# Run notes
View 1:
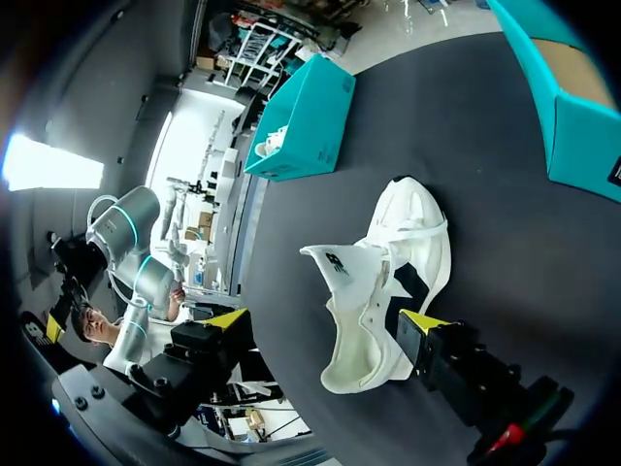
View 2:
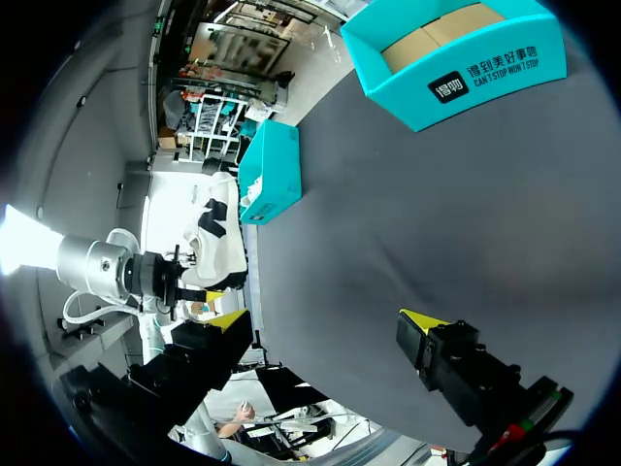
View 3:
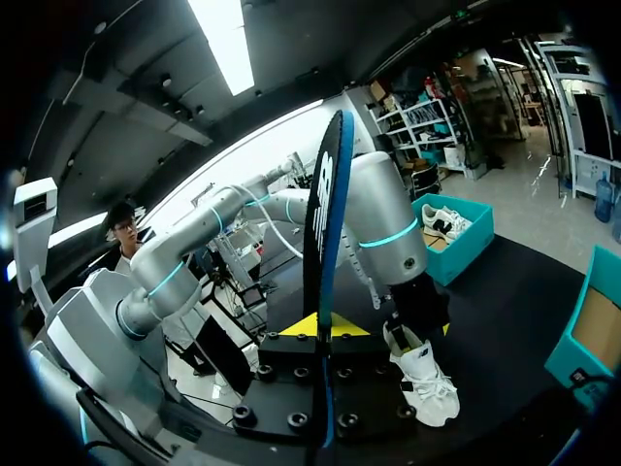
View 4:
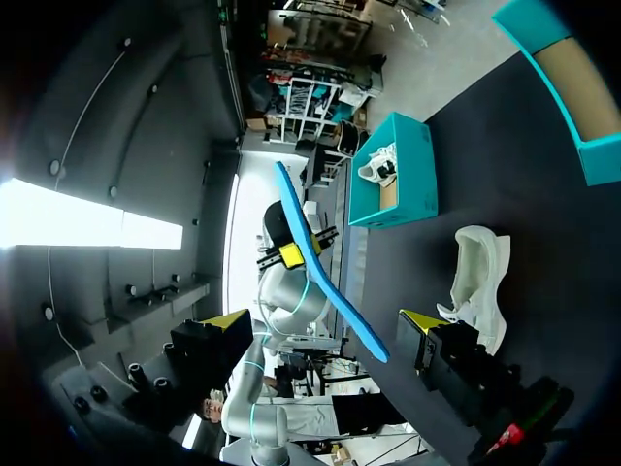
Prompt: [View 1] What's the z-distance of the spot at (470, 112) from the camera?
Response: 20.0 centimeters

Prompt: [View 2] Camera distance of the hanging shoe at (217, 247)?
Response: 32.0 centimeters

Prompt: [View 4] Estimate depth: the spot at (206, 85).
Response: 238.4 centimeters

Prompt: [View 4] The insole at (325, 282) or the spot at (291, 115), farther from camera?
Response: The spot at (291, 115)

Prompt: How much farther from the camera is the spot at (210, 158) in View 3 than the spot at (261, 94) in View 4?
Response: 141.7 centimeters

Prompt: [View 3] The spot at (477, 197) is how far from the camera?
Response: 214.9 centimeters

